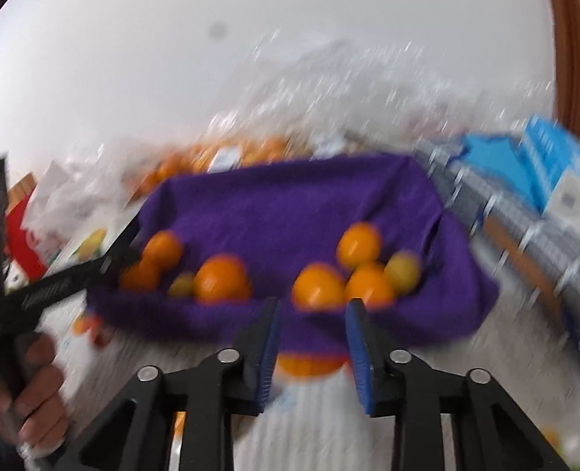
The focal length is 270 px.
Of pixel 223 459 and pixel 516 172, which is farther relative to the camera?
pixel 516 172

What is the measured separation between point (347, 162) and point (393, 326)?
0.207 metres

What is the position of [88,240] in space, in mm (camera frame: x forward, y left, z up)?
(350, 333, -7)

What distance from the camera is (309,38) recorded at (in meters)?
0.350

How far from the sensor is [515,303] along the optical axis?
14.2 centimetres

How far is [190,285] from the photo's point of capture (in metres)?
0.203

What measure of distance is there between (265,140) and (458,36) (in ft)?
1.253

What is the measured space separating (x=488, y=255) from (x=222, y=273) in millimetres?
215

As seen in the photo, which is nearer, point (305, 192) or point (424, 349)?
point (424, 349)

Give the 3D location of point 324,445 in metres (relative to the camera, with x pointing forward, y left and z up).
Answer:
(0.114, -0.016, -0.116)

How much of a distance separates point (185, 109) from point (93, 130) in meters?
0.294

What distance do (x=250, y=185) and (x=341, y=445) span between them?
0.290 metres

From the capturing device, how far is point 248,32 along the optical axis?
35.4 cm

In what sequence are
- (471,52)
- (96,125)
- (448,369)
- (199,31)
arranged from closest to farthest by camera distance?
(448,369)
(471,52)
(199,31)
(96,125)

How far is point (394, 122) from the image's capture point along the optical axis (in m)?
0.340

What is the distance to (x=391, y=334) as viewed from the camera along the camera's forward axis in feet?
0.451

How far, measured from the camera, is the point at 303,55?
366 mm

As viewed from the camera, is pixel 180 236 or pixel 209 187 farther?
pixel 209 187

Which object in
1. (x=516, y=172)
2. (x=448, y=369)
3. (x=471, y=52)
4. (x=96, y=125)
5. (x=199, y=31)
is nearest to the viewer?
(x=448, y=369)

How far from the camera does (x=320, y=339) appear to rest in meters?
0.150

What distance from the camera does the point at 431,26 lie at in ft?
0.959

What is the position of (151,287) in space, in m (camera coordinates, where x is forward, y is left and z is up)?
(0.209, 0.122, -0.045)

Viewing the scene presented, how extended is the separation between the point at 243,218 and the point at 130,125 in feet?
1.403
